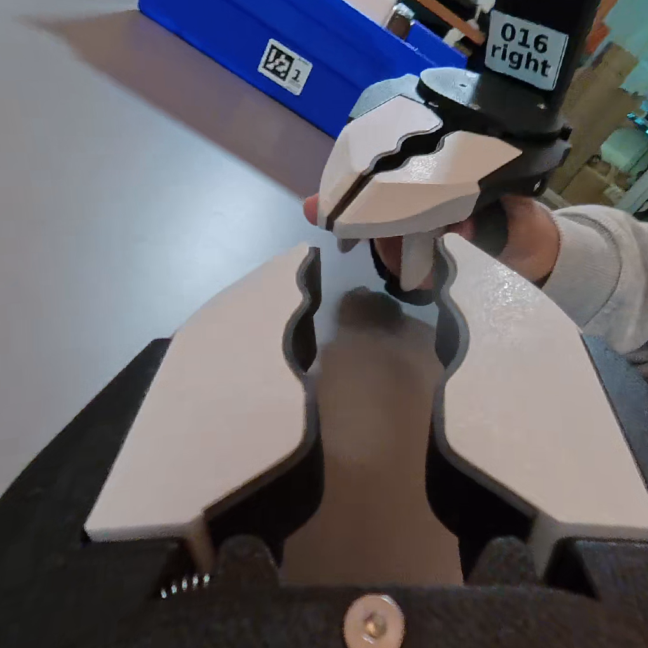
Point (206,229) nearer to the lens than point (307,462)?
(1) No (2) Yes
(1) No
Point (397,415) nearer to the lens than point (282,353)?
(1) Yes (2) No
(2) No
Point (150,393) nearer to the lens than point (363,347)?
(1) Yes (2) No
(1) Yes
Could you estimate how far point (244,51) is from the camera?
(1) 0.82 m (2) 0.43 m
(2) 0.43 m
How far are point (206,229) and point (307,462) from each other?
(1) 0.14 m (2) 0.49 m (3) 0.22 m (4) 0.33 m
(3) 0.22 m
